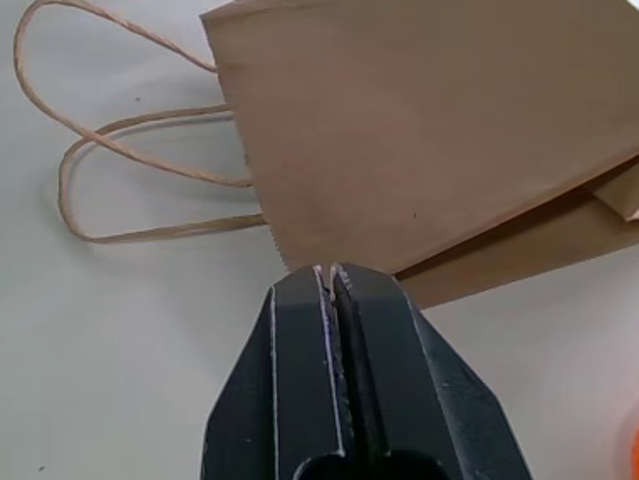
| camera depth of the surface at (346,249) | 9.0 inches |
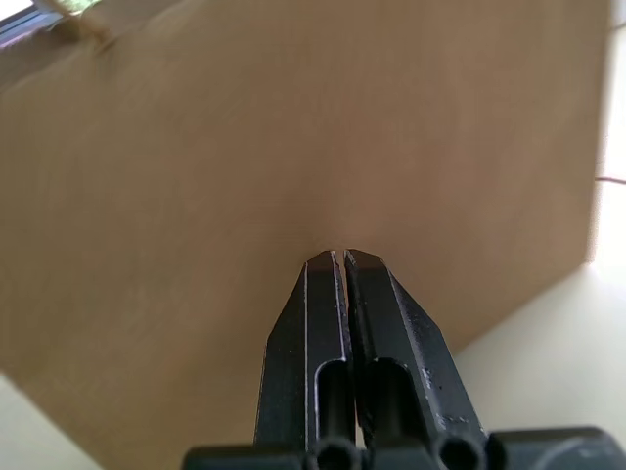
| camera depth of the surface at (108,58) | 2.8 inches |
